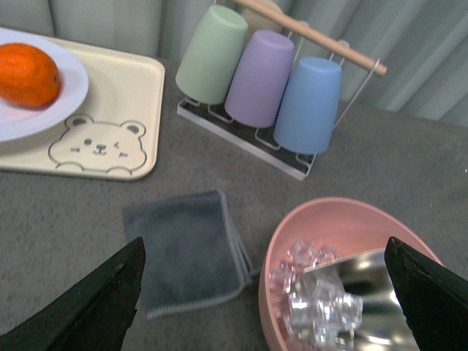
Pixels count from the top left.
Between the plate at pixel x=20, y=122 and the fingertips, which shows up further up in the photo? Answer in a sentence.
In the photo, the plate at pixel x=20, y=122 appears further up.
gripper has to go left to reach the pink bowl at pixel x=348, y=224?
No.
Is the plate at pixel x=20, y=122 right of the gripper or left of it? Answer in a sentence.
Measured against the claw, the plate at pixel x=20, y=122 lies left.
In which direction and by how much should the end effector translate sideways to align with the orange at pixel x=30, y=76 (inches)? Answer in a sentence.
The TCP must translate sideways to align with the orange at pixel x=30, y=76, by 9.8 in left.
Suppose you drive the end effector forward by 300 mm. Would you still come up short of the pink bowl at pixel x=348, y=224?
No.
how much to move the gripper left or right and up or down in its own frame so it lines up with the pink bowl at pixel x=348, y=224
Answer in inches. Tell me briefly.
You'd move 4.7 in right and 5.5 in down.
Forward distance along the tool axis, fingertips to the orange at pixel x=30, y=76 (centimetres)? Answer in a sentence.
The forward distance from the fingertips along the tool axis to the orange at pixel x=30, y=76 is 27.6 cm.
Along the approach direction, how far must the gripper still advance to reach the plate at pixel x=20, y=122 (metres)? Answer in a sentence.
In the pointing direction, the distance still to close between the jaws and the plate at pixel x=20, y=122 is 0.258 m.
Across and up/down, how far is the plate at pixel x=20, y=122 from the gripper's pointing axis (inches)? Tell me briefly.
You'd move 10.5 in left and 1.8 in down.
